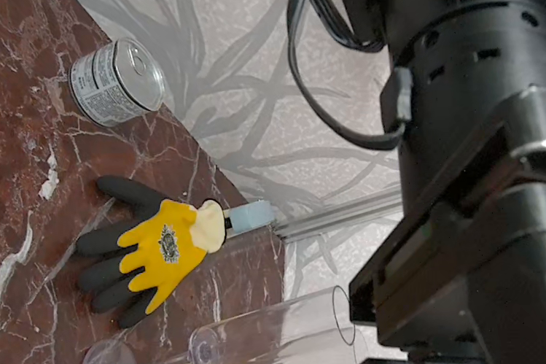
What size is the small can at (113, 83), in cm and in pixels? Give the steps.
Real span ≈ 9.5 cm
Opposite edges: (75, 99), (158, 66)
Span in pixels = sqrt((158 - 75)^2 + (99 - 66)^2) = 89 px
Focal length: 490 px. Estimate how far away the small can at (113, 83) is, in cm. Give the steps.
Distance from the camera = focal length * real span / span in pixels = 490 * 9.5 / 89 = 52.3 cm
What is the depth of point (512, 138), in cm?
9.4
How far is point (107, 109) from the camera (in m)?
0.519
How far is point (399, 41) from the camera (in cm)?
15.6
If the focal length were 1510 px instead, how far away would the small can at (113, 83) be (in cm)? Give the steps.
Distance from the camera = focal length * real span / span in pixels = 1510 * 9.5 / 89 = 161.2 cm
